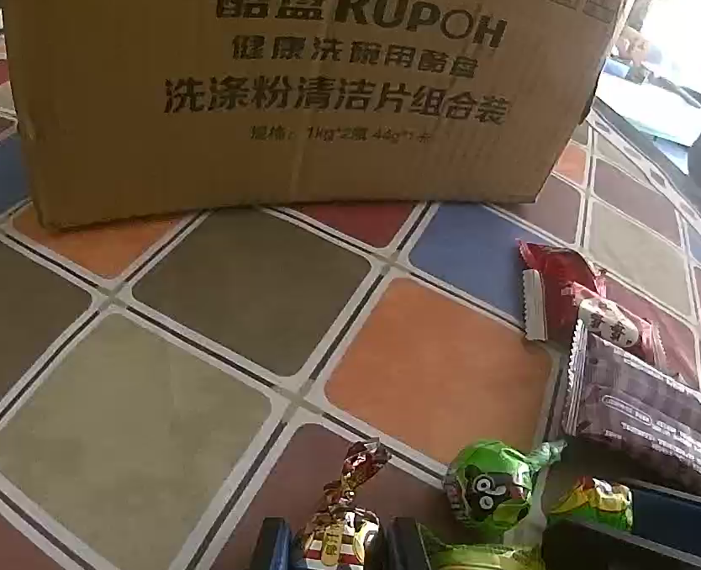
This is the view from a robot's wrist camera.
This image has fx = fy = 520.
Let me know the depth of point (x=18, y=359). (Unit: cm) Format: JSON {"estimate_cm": 14.0}
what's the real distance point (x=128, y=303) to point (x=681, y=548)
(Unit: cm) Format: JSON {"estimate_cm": 19.1}
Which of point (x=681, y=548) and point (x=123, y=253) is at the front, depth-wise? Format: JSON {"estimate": "point (x=681, y=548)"}
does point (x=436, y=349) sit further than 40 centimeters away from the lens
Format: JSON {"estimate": false}
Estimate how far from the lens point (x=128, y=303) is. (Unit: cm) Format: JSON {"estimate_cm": 16.4}
